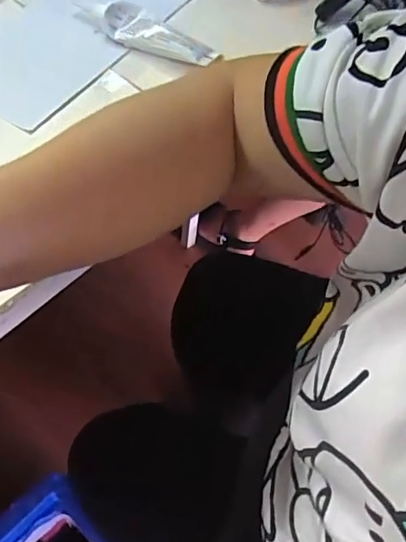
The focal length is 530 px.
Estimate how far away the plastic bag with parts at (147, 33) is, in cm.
47.2
